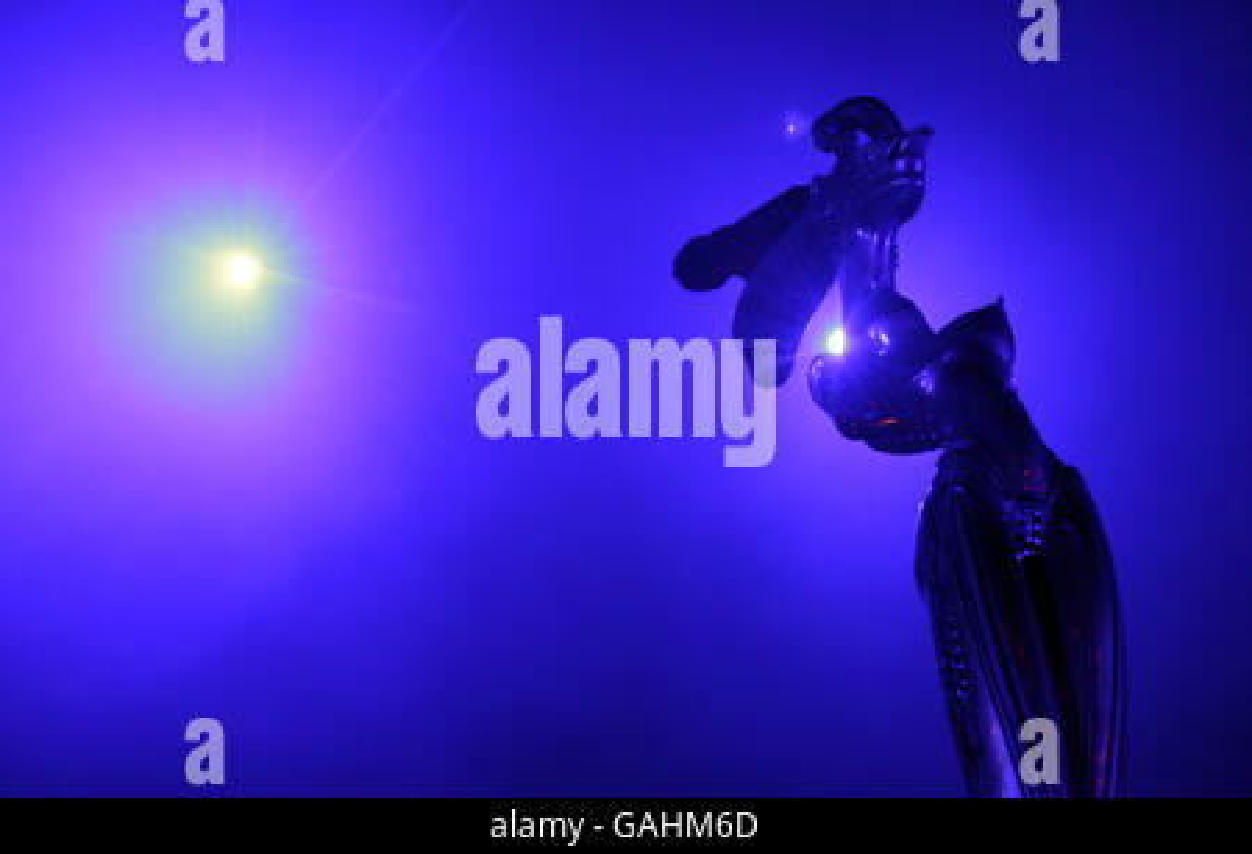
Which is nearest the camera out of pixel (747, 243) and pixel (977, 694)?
pixel (977, 694)
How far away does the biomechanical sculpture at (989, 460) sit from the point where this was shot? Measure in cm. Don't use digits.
two hundred eighty-five centimetres
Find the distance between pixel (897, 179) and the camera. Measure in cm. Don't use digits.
three hundred twelve centimetres
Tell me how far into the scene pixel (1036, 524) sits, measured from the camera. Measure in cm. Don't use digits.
two hundred seventy-nine centimetres
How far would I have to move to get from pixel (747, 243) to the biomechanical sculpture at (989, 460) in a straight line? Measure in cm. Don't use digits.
ninety-seven centimetres
